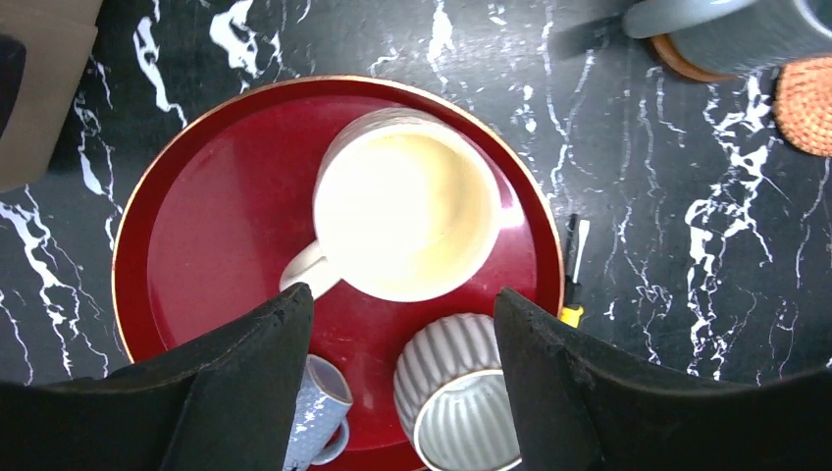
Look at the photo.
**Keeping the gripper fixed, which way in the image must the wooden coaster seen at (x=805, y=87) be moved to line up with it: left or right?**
left

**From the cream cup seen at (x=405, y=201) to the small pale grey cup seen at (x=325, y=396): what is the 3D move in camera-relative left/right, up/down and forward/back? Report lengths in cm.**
left: 5.3, down: 12.3, forward: 5.4

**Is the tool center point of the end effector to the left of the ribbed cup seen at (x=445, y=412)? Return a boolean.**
True

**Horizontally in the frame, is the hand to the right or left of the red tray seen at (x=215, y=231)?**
right

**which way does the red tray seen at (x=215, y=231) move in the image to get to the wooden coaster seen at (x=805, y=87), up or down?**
up

